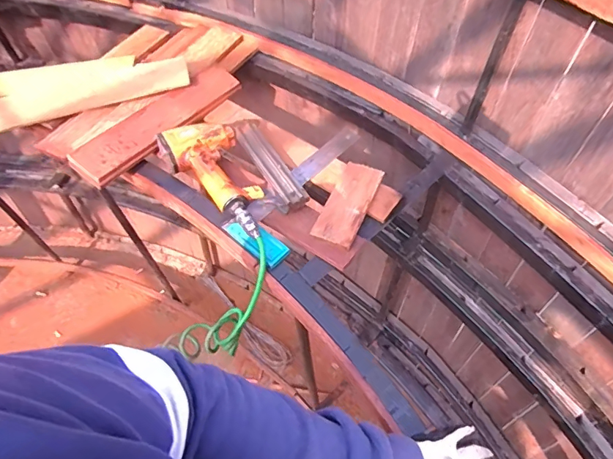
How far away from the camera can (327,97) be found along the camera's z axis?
91.7 cm

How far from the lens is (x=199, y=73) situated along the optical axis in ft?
2.889

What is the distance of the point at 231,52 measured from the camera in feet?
3.169

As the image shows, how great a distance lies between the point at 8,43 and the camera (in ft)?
4.323

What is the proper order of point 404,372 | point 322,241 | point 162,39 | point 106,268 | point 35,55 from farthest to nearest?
point 106,268 > point 35,55 > point 404,372 > point 162,39 > point 322,241

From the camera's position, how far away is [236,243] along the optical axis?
0.709 meters

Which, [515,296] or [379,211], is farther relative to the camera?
[515,296]

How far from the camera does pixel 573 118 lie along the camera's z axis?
25.22 inches

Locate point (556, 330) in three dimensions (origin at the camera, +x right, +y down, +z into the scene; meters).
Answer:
(0.462, 0.187, 0.790)

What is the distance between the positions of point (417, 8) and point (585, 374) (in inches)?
27.60

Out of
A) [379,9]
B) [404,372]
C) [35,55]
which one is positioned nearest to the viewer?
[379,9]

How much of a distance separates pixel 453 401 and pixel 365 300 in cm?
33.8

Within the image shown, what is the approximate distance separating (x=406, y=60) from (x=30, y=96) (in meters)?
0.702

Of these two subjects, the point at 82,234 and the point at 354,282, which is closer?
the point at 354,282

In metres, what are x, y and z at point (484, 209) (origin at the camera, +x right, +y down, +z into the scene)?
(0.300, -0.032, 0.734)

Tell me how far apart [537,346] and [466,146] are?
1.324ft

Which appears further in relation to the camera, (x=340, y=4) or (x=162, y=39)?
(x=162, y=39)

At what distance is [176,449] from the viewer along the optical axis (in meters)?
0.335

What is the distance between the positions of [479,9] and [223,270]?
119.4 centimetres

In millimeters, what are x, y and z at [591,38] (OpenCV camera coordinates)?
(383, -256, 580)

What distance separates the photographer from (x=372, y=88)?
876 mm

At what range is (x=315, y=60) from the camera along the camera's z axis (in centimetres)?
93.8

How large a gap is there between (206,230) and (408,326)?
64.0 cm
